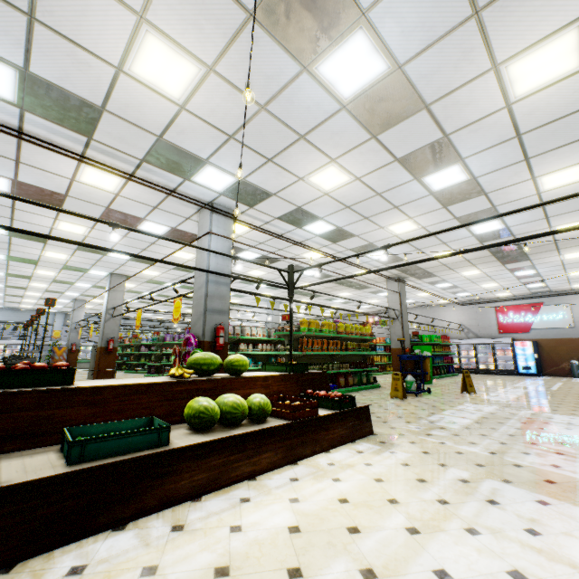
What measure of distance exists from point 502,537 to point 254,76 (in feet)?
17.9

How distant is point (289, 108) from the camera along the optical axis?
449 centimetres

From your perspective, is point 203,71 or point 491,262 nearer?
point 203,71

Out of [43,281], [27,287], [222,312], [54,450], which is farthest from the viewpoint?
[27,287]

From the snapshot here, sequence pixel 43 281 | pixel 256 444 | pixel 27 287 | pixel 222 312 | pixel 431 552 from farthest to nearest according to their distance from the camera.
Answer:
1. pixel 27 287
2. pixel 43 281
3. pixel 222 312
4. pixel 256 444
5. pixel 431 552

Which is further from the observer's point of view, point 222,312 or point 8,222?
point 8,222

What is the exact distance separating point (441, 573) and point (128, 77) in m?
6.04

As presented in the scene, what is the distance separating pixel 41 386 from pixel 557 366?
23.4 meters

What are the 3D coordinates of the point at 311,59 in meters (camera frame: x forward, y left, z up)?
(3.74, -0.29, 2.98)

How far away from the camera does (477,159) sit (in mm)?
5664

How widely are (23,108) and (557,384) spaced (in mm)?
19489

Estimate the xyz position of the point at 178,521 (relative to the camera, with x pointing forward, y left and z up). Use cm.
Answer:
(227, 87, -182)

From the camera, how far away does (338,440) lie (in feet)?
13.6

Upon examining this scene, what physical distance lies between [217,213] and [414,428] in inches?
249

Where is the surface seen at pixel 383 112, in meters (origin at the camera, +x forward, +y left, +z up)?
(4.57, -1.48, 2.79)

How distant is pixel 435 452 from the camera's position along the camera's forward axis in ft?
12.7

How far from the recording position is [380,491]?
2.78 m

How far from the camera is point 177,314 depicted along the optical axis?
8344 millimetres

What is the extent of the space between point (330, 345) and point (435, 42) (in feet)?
26.0

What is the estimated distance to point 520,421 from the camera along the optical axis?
5727 millimetres

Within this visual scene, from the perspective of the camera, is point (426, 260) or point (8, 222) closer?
point (426, 260)

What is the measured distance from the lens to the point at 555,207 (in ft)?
24.6

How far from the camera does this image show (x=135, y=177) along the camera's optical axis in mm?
5980
